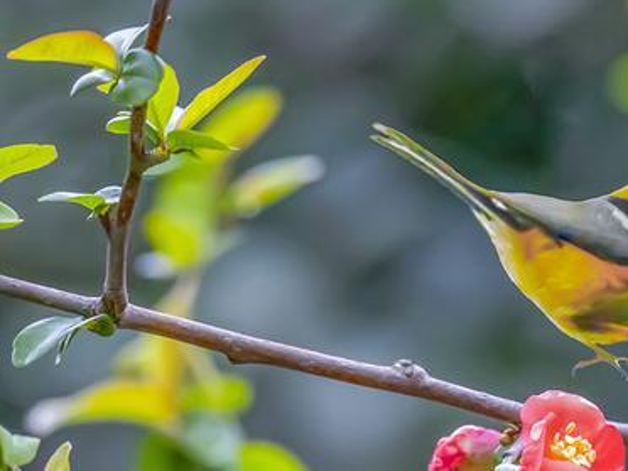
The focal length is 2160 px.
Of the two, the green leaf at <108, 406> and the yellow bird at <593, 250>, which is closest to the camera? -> the yellow bird
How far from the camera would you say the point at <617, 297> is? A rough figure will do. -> 52 centimetres
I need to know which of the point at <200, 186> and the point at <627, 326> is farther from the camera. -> the point at <200, 186>
